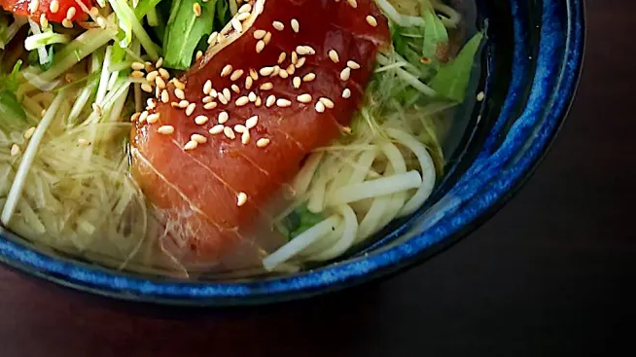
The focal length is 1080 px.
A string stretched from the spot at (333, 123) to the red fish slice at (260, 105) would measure 19 mm.
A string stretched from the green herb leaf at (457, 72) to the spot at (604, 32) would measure 70 mm.
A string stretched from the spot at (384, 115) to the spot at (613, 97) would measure 77 mm.
